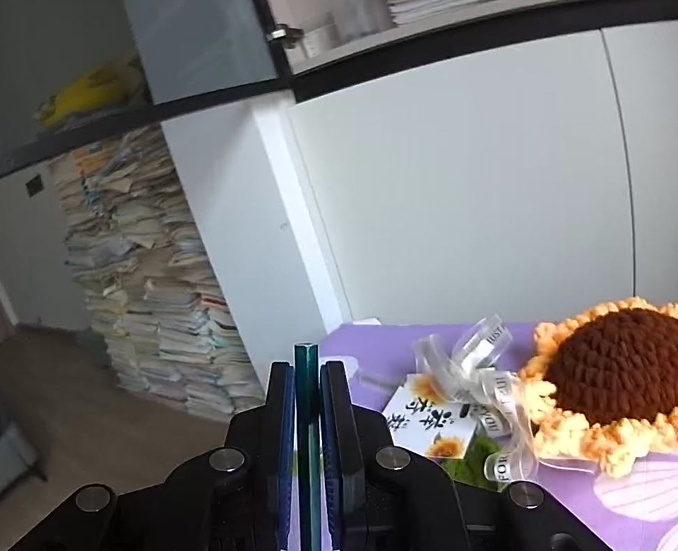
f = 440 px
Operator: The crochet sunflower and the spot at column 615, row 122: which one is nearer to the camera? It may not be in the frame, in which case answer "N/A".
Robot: That would be the crochet sunflower.
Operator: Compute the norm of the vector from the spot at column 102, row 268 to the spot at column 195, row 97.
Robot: They're about 0.985 meters apart.
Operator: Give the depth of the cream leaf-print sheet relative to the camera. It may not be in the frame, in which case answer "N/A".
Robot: N/A
